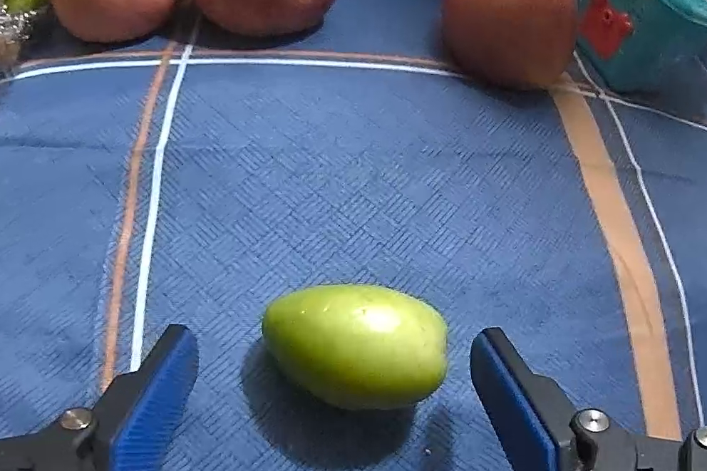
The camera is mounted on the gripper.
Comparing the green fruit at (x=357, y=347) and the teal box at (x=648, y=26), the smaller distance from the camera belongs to the green fruit.
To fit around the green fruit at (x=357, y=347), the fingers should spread 2.0 inches.
